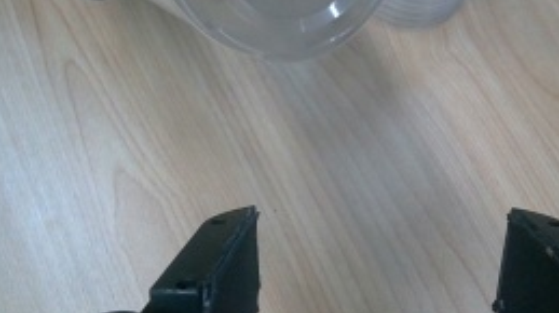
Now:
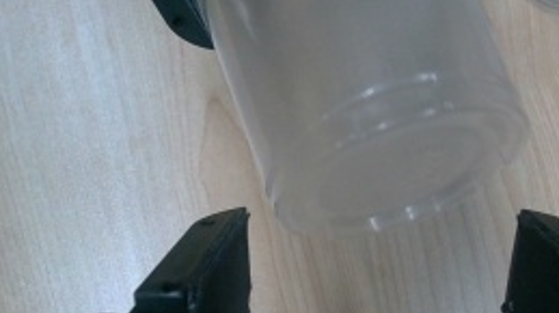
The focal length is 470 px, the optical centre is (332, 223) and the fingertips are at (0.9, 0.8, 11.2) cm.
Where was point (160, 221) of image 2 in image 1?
[88, 292]
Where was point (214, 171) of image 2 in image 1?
[131, 234]
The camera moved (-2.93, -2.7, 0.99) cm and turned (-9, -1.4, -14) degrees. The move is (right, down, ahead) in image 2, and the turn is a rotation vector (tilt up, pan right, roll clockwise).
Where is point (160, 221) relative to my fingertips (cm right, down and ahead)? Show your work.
Same point in image 1: (88, 292)
Lens distortion: small
With the camera's turn undone = (88, 292) rotated by (9, 1.4, 14) degrees = (102, 159)
Shift in y = 159 - 221 = -62 px
Pixels from centre = 159 - 223 = -64 px
Depth = (focal length × move down - pixels from centre × move ahead) / shift = (470 × (-2.7) - (-64) × 0.99) / (-62) = (-1269 - (-63.36)) / (-62) = -1205.64 / (-62) = 19.4 cm
Right of the camera = (x - centre x) × depth / focal length = (160 - 332) × 19.4 / 470 = -7.1 cm
Down from the camera = (y - centre y) × depth / focal length = (221 - 223) × 19.4 / 470 = -0.1 cm
Offset = (right, down, depth) - fingertips = (-7.1, -0.1, 19.4) - (0.9, 0.8, 11.2) = (-8.0, -0.9, 8.2) cm
Would closing now pinch that exact spot? no
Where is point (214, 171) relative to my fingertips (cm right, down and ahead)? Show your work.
Same point in image 1: (131, 234)
Lens distortion: small
With the camera's turn undone = (131, 234) rotated by (9, 1.4, 14) degrees = (153, 113)
Shift in x = 153 - 214 = -61 px
Pixels from centre = 153 - 332 = -179 px
Depth = (focal length × move right - pixels from centre × move ahead) / shift = (470 × (-2.93) - (-179) × 0.99) / (-61) = (-1377.1 - (-177.21)) / (-61) = -1199.89 / (-61) = 19.7 cm
Right of the camera = (x - centre x) × depth / focal length = (214 - 332) × 19.7 / 470 = -4.9 cm
Down from the camera = (y - centre y) × depth / focal length = (171 - 223) × 19.7 / 470 = -2.2 cm
Offset = (right, down, depth) - fingertips = (-4.9, -2.2, 19.7) - (0.9, 0.8, 11.2) = (-5.8, -3.0, 8.5) cm
Would closing now pinch that exact spot? no
